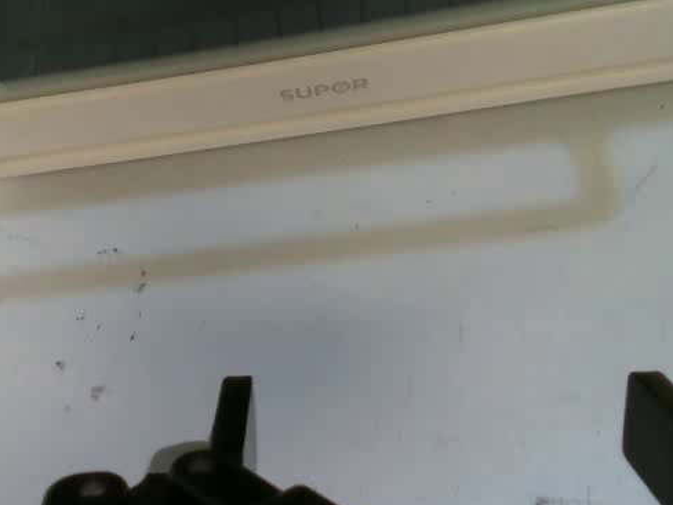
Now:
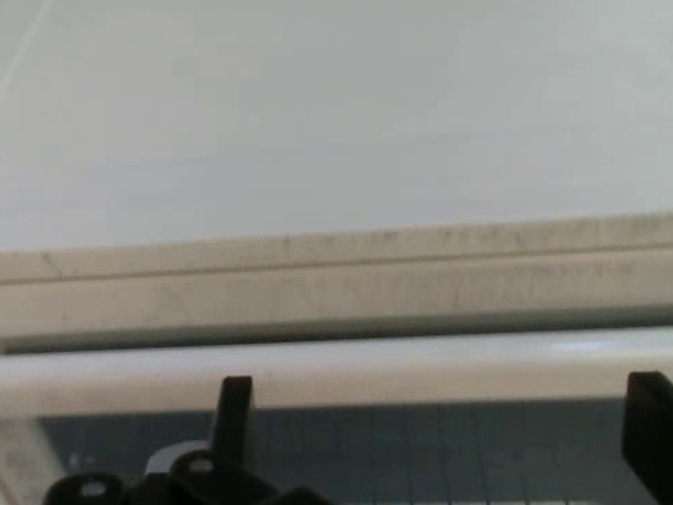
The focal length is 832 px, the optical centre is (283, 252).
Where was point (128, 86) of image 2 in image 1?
out of view
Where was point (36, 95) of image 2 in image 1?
out of view
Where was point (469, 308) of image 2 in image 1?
out of view
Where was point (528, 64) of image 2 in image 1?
out of view
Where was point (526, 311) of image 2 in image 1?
out of view
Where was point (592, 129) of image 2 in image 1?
out of view
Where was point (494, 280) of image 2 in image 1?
out of view
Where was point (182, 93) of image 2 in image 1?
out of view
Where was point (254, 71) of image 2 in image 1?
out of view
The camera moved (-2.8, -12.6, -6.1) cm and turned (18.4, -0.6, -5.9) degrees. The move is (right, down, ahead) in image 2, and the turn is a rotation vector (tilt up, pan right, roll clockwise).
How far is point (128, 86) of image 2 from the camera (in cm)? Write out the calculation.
In image 1: out of view, so can't triangulate
Depth ≈ 42.3 cm
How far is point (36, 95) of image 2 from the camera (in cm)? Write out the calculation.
In image 1: out of view, so can't triangulate
Depth ≈ 42.6 cm
